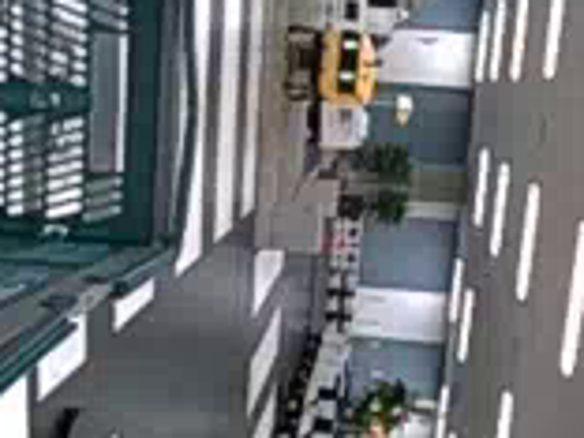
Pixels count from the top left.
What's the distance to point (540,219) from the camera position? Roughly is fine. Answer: roughly 800 centimeters
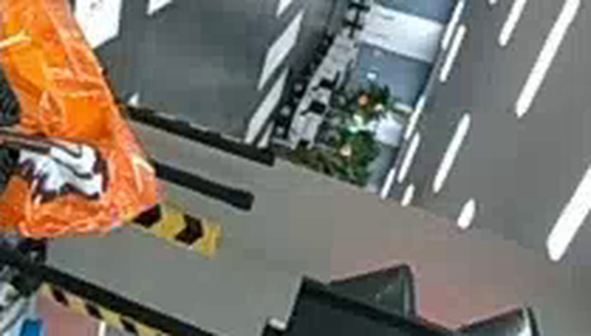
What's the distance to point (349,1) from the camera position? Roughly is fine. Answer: roughly 1346 centimeters
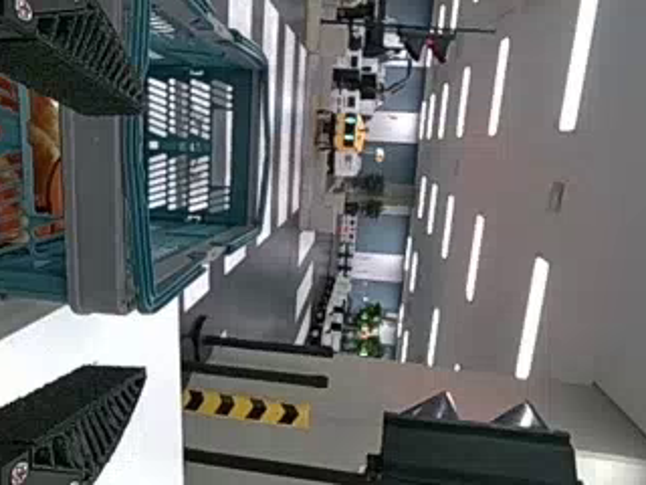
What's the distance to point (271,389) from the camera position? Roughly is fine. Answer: roughly 270 centimeters
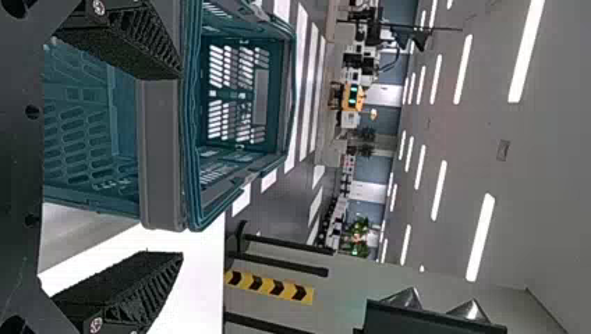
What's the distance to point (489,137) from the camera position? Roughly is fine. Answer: roughly 410 centimeters
